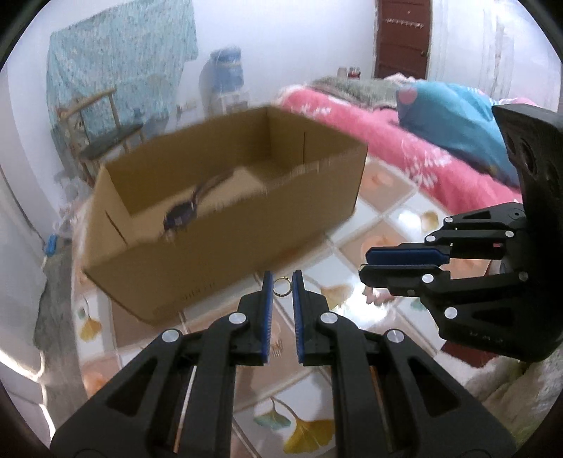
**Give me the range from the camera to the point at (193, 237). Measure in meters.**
approximately 0.152 m

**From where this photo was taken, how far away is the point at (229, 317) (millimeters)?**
approximately 78 mm

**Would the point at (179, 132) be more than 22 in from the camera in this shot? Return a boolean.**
false

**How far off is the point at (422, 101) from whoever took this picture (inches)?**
approximately 16.0 in

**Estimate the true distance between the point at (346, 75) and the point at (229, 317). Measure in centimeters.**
approximately 152.8 cm

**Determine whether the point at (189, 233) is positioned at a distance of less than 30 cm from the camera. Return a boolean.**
true

